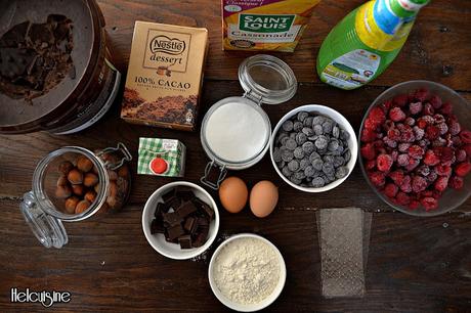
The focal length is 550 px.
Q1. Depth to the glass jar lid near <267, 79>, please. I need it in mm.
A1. 821 mm

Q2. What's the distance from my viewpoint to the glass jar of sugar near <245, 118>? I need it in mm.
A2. 795 mm

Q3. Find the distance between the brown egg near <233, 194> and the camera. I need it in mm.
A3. 772 mm

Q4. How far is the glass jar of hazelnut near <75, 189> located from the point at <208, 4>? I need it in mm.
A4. 333 mm

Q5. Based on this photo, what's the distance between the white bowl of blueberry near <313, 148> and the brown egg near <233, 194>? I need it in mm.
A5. 128 mm

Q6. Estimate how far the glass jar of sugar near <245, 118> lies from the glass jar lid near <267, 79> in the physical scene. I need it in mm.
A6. 73 mm

